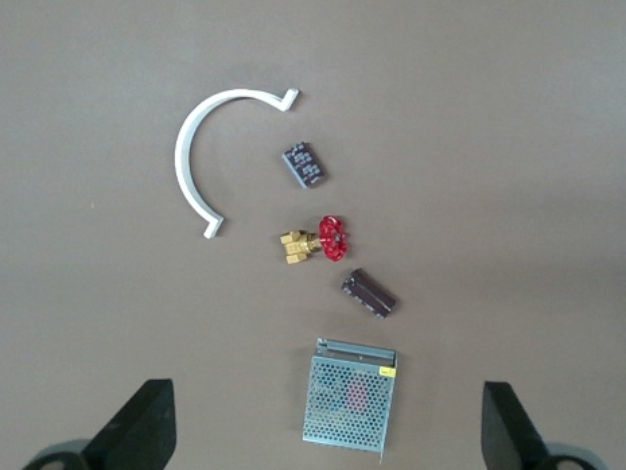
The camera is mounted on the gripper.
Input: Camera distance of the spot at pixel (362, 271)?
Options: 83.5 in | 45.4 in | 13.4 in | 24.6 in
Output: 24.6 in
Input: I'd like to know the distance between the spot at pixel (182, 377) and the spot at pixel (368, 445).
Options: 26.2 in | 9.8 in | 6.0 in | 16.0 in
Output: 9.8 in
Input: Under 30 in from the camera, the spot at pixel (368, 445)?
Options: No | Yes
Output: Yes
